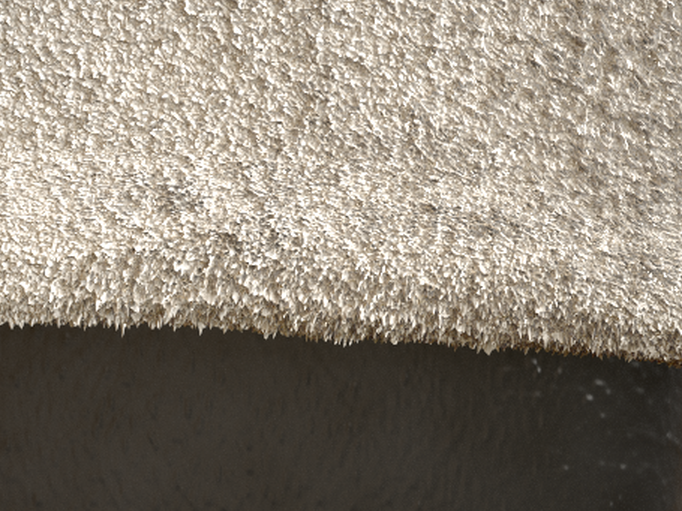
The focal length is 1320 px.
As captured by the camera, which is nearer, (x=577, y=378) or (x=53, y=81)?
(x=53, y=81)

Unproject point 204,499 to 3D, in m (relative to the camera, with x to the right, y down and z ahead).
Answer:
(-0.04, 0.07, 0.36)

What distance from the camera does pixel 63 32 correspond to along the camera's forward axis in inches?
11.6

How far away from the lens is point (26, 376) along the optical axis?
344 mm

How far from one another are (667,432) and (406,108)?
126 mm

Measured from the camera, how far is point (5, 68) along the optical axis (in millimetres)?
297

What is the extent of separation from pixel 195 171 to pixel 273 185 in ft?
0.06

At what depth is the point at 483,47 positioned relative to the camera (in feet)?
0.98

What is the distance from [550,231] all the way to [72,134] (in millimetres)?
113

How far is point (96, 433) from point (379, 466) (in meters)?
0.08

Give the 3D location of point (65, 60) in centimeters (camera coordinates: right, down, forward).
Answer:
(-6, -4, 30)

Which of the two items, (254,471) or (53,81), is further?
(254,471)

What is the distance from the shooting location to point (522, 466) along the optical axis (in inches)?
14.1

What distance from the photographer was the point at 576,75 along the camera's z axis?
30cm

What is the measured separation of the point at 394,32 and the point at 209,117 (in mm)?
46

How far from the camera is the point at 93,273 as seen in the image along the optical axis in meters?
0.31

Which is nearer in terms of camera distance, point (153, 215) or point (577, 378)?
point (153, 215)

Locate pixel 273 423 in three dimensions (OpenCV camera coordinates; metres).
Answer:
(-0.02, 0.04, 0.35)

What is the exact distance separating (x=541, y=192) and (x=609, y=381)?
7 centimetres

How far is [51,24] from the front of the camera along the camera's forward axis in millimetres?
295

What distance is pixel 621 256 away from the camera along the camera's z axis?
1.02 ft
